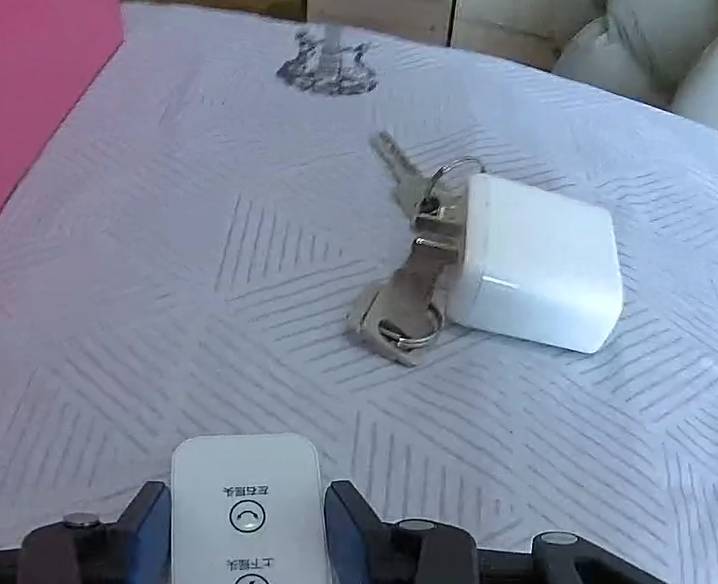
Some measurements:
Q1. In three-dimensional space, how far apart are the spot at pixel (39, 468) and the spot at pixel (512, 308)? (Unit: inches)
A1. 5.8 in

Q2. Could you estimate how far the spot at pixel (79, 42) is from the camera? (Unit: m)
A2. 0.276 m

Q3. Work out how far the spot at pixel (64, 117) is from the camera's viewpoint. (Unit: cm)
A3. 27.8 cm

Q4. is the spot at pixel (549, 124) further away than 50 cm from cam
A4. no

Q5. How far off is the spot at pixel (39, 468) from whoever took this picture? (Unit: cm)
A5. 16.0 cm

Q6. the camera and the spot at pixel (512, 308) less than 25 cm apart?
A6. yes

